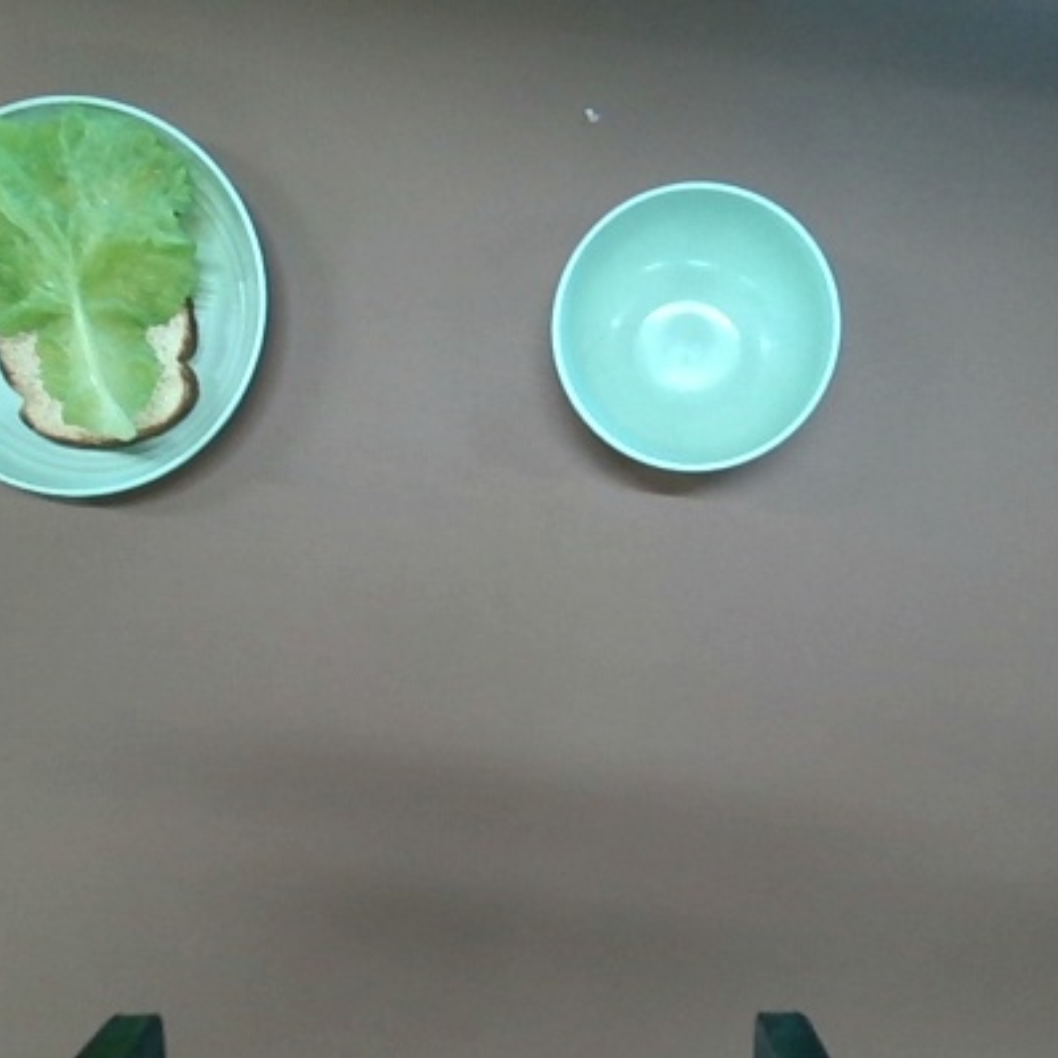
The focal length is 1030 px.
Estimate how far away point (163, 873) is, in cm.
56.5
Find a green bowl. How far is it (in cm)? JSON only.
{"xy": [697, 317], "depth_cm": 52.3}
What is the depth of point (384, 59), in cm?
53.0
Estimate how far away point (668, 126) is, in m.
0.529
